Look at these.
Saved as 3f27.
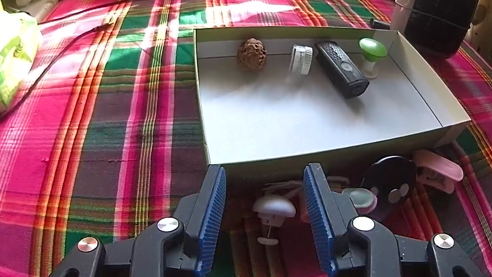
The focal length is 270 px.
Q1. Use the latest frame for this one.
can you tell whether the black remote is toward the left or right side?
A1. right

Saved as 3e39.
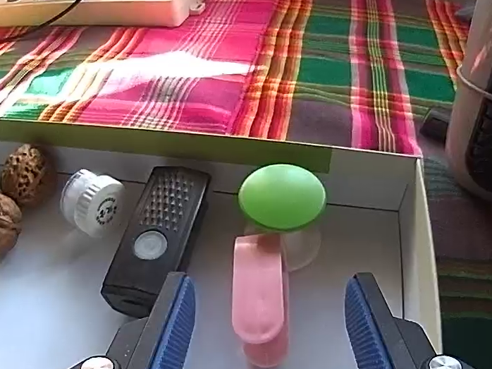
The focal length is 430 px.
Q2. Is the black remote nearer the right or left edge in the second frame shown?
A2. left

